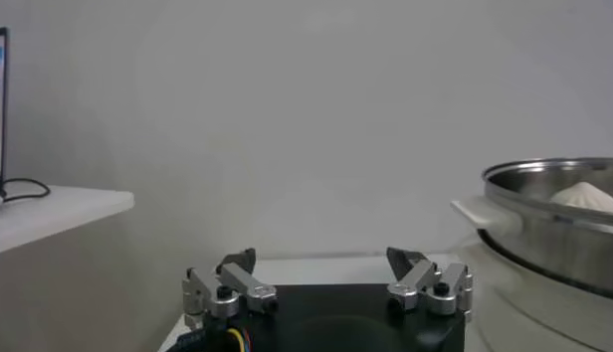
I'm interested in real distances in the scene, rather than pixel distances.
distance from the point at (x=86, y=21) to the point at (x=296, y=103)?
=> 45.3 cm.
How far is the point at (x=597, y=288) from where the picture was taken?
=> 27.5 cm.
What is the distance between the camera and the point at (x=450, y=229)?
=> 68.3 cm.
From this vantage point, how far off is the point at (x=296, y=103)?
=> 65.0 cm.
